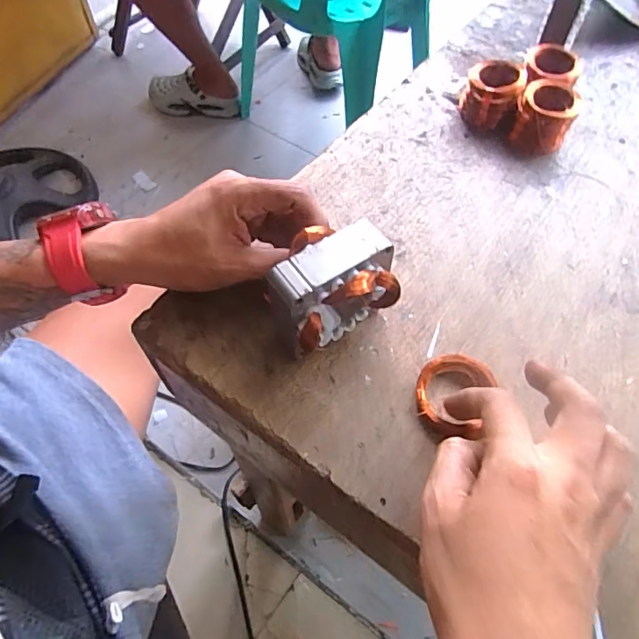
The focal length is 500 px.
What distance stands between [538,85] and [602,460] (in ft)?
1.146

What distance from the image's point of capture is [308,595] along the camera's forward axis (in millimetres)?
702

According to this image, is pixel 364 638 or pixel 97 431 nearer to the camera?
pixel 97 431

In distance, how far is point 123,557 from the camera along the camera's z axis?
41.7 centimetres

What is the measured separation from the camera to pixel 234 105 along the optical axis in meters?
1.479

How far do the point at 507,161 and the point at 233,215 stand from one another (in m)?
0.265

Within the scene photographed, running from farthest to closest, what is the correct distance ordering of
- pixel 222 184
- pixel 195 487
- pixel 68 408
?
pixel 195 487
pixel 68 408
pixel 222 184

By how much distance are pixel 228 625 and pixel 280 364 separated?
52.6 cm

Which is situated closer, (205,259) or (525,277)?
(205,259)

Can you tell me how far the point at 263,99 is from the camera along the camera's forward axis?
62.13 inches

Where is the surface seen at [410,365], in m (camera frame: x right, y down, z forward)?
(0.061, 0.031, 0.334)

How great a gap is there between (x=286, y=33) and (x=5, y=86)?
89.4 centimetres

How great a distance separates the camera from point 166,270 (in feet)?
1.068

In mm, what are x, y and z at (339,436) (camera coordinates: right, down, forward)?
(13, 72, 310)

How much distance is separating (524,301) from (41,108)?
5.383 feet

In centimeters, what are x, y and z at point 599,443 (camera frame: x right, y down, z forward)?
(13.4, 5.9, 23.8)

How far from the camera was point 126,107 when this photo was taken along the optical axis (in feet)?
5.052

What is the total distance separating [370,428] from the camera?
312 millimetres

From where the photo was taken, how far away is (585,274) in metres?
0.374

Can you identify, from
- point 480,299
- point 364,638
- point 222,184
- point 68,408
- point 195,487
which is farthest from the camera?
point 195,487

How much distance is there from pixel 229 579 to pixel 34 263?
1.849 ft

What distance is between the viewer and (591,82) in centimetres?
49.9

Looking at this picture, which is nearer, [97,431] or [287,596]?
[97,431]
